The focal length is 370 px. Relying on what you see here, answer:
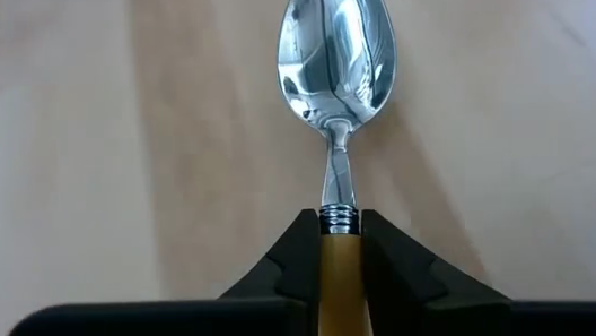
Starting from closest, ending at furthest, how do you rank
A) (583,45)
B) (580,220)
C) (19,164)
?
(580,220), (583,45), (19,164)

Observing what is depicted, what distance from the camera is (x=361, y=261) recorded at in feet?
0.302

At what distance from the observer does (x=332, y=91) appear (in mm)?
111

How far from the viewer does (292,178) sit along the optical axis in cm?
13.6

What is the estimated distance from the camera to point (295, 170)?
137 millimetres

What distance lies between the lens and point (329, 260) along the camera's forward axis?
89mm

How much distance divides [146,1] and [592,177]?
211mm

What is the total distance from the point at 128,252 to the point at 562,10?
19.1cm

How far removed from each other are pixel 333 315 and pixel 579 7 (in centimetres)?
14.8

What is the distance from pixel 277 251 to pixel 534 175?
9.2 centimetres

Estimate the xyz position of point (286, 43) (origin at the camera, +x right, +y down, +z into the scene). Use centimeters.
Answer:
(-0.4, -4.1, 12.0)

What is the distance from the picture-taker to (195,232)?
136mm

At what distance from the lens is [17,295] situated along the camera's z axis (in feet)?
0.464

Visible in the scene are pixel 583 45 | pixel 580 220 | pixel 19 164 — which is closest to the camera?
pixel 580 220

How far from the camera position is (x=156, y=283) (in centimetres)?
13.1

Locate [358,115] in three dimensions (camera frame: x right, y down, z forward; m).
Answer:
(0.018, -0.016, 0.109)

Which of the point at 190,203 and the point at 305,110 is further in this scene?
the point at 190,203

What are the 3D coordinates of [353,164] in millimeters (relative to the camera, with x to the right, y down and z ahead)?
(20, -1, 132)

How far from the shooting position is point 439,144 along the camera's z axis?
128 millimetres

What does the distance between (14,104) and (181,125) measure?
97mm

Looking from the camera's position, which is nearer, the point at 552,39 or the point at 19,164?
the point at 552,39

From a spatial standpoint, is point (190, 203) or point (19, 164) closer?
point (190, 203)
